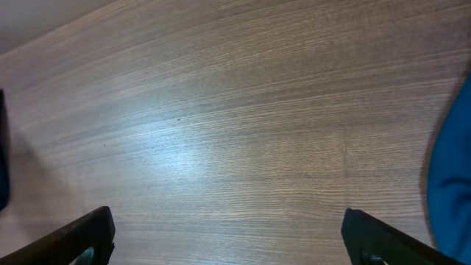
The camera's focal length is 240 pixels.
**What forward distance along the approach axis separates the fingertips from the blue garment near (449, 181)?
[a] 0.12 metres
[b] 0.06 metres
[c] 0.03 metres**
a

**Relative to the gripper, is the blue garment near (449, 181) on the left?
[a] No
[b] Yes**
a

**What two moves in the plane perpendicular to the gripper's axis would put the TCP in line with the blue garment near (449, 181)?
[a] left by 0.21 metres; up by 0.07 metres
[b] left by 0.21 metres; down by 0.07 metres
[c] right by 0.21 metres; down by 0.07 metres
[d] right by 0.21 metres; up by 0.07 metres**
c

